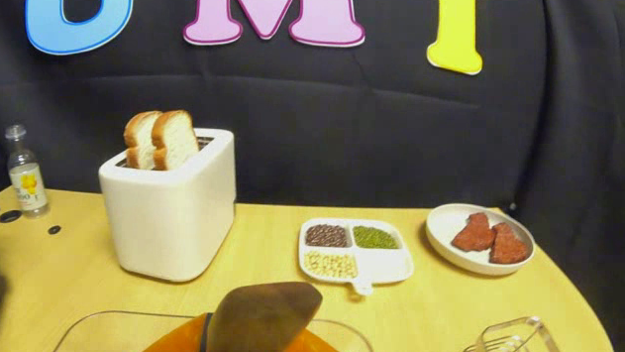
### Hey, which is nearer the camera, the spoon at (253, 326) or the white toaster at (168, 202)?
the spoon

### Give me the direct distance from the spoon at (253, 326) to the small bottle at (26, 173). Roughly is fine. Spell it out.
fifty-four centimetres

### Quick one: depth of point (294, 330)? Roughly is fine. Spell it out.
eight centimetres

